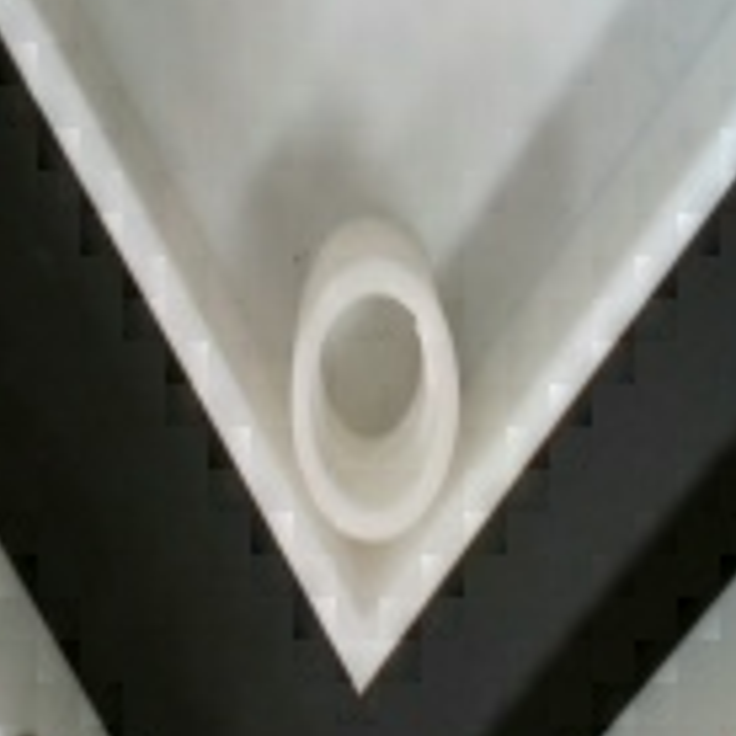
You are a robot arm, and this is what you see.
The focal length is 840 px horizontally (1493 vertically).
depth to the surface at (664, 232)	6.2 inches
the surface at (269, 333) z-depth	7.3 inches
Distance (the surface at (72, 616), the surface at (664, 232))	5.4 inches
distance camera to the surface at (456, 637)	7.9 inches
